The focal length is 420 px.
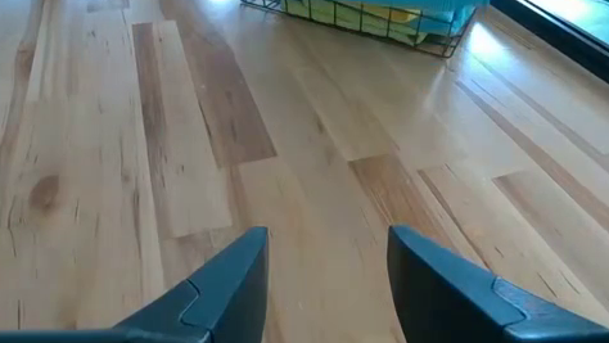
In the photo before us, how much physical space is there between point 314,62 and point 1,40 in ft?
0.988

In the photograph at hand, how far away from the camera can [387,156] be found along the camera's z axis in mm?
305

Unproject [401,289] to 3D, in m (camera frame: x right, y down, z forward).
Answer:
(0.022, 0.027, 0.095)

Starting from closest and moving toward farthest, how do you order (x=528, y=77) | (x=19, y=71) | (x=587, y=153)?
(x=587, y=153) → (x=19, y=71) → (x=528, y=77)

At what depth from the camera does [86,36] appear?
0.405m

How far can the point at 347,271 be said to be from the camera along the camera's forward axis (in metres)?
0.234

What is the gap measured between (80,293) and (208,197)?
0.090 metres

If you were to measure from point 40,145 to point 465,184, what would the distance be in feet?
0.985

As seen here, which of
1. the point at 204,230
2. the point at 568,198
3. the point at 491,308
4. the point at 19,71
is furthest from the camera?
the point at 19,71

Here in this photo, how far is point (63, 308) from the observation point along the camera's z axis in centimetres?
20.7

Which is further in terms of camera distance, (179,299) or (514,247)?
(514,247)

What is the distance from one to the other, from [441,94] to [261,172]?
0.597ft

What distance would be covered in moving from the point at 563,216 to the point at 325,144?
0.164 m

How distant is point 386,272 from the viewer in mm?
235

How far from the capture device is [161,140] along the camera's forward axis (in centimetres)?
30.2

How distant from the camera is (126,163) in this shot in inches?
11.18

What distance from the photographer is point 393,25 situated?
1.357ft

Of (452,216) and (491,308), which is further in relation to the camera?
(452,216)

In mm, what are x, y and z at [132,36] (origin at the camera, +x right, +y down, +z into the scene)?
(-171, -134, 410)

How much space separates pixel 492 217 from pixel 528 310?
22.2cm

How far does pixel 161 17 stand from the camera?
0.442 m

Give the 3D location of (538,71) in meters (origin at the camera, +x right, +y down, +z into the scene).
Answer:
(0.225, -0.096, 0.403)

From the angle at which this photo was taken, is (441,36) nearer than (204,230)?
No
